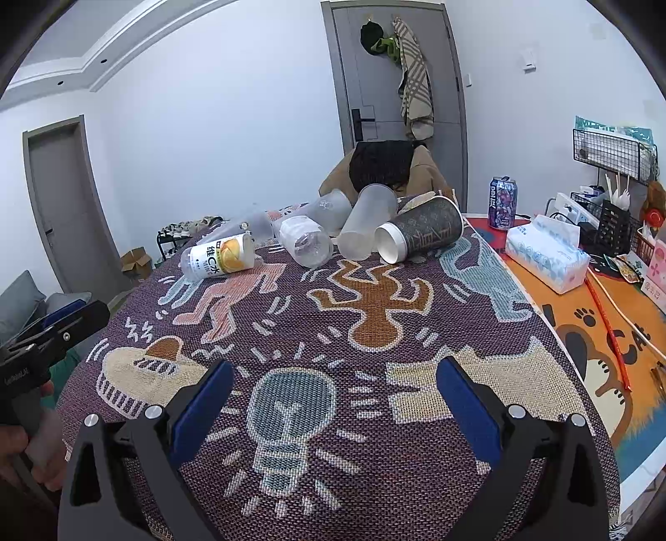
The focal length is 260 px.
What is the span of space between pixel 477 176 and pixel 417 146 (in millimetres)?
879

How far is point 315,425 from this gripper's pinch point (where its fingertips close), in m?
0.101

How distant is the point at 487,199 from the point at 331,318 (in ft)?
5.152

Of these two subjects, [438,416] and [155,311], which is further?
[155,311]

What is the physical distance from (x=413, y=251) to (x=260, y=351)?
0.843 feet

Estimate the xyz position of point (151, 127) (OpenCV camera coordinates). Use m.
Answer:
(-1.569, -1.361, 1.476)

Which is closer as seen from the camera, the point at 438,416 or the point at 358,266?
the point at 438,416

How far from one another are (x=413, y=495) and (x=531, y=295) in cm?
30.6

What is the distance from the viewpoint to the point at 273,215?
0.613m

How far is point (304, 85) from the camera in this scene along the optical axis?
53.67 inches

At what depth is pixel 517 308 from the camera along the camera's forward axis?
25.8 cm

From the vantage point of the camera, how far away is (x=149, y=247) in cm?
214.6

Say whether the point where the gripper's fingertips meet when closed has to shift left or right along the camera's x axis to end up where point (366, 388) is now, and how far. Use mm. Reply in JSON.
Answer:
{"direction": "right", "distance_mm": 29}

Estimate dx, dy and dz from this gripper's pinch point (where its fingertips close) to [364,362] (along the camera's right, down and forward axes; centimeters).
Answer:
(3.0, 3.9, 11.1)

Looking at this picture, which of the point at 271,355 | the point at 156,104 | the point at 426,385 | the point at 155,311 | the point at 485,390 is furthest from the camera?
the point at 156,104

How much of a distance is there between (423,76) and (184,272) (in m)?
1.729

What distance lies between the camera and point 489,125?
3.554 feet

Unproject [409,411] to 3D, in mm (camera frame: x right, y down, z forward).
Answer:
(63, 104, 186)

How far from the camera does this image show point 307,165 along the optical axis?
66.65 inches

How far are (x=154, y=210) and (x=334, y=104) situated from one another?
184.7 centimetres

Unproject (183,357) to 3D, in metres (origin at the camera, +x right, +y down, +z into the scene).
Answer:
(-0.183, 0.089, 0.266)

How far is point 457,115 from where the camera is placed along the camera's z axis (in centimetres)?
135.7

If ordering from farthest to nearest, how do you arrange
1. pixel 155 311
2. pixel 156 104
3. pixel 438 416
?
pixel 156 104, pixel 155 311, pixel 438 416

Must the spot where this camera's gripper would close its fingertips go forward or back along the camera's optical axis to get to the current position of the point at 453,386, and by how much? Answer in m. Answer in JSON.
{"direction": "back", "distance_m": 0.034}

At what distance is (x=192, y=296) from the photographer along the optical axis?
390 mm

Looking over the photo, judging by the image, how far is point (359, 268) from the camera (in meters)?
0.393

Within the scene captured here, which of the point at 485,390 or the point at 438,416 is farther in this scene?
the point at 438,416
